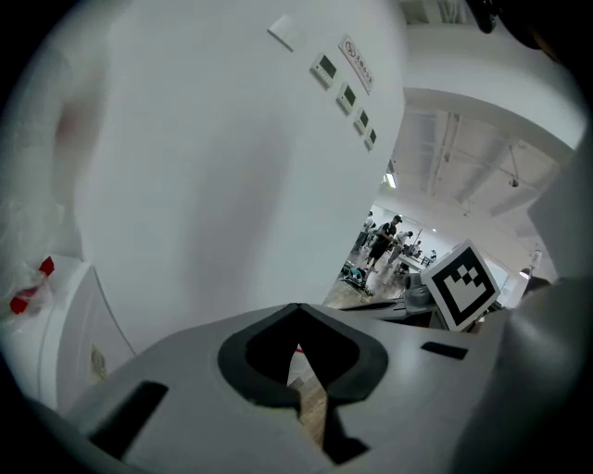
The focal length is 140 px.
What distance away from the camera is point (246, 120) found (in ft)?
0.786

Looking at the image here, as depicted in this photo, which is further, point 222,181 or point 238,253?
point 238,253

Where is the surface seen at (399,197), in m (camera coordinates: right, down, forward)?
(3.918, -1.443, 4.468)

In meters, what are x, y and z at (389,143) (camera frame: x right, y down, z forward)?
(0.606, -0.595, 0.708)

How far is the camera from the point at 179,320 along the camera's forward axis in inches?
12.63

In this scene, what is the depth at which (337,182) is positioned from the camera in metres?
0.532

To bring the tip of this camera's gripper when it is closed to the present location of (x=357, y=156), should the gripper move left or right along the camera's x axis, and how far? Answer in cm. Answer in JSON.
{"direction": "right", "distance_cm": 26.3}

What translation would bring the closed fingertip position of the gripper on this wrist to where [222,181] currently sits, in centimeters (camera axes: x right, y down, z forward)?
(-16.5, -17.1, 16.3)

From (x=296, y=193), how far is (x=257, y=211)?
13.7 centimetres

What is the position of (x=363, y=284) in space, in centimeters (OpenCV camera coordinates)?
(127.3, 91.7, 239.4)

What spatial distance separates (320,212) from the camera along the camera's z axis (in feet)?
1.775

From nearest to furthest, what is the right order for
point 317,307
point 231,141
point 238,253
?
point 317,307 < point 231,141 < point 238,253

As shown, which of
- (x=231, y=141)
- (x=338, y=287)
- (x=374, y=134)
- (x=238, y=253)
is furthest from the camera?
(x=338, y=287)

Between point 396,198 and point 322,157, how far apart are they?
5.688m

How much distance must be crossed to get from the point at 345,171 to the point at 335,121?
203mm

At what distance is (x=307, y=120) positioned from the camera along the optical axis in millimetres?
324

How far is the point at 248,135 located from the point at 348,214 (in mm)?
605

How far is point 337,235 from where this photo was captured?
731 millimetres

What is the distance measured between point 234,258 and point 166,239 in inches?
7.27

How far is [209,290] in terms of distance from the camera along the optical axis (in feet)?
1.184

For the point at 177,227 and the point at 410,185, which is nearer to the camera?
the point at 177,227

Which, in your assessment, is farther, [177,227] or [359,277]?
[359,277]

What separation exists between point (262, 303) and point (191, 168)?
1.783ft

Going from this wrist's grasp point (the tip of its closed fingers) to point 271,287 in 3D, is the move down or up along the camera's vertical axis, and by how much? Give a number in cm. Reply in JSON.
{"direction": "down", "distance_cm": 15.9}

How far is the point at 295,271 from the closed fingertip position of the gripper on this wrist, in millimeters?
516

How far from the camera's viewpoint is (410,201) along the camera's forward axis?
4196 mm

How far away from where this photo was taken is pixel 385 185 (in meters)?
4.642
